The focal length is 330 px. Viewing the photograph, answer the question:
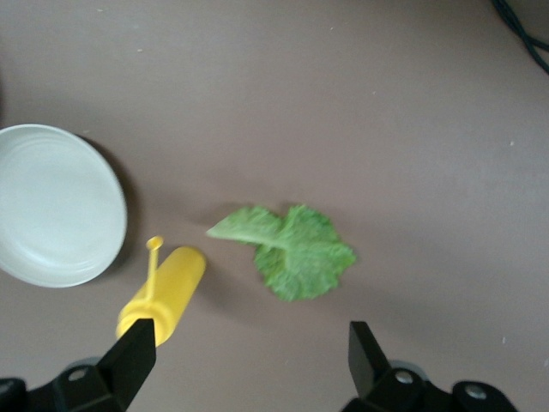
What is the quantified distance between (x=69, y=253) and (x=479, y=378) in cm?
56.3

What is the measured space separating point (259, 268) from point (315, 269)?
7.1 cm

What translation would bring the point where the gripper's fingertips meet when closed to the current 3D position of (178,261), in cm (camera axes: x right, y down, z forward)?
(-9.9, 0.1, 20.9)

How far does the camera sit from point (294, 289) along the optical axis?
413 mm

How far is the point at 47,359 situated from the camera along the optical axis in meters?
0.470

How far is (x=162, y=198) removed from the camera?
1.336 feet

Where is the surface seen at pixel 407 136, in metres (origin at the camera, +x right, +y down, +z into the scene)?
(0.148, -0.081, 0.375)

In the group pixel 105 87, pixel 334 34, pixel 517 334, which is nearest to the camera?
pixel 334 34

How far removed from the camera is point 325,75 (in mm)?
365

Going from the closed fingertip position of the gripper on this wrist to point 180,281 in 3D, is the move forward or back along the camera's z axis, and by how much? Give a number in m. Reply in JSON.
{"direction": "forward", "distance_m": 0.176}

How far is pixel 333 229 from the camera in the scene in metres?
0.403

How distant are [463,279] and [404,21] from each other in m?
0.309

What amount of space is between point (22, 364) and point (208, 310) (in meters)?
0.293

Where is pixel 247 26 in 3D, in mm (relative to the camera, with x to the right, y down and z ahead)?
(-32, -197, 358)

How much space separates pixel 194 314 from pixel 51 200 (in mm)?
230

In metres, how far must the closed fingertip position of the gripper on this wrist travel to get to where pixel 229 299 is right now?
0.281

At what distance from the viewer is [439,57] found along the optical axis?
355mm

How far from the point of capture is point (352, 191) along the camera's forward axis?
1.288ft

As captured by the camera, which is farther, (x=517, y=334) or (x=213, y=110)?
(x=517, y=334)

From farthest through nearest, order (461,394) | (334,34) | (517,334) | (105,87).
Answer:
(517,334) > (105,87) > (334,34) > (461,394)

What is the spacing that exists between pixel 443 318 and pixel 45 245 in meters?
0.521

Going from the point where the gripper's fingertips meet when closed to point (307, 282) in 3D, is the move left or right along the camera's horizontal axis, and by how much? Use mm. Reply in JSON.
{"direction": "right", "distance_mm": 49}

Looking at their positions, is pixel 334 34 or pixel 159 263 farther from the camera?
pixel 159 263

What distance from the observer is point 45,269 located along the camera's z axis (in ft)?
1.385

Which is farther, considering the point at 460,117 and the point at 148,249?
the point at 148,249

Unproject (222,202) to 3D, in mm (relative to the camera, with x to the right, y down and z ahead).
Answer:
(-66, -5, 404)

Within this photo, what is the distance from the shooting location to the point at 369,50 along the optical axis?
35.7 centimetres
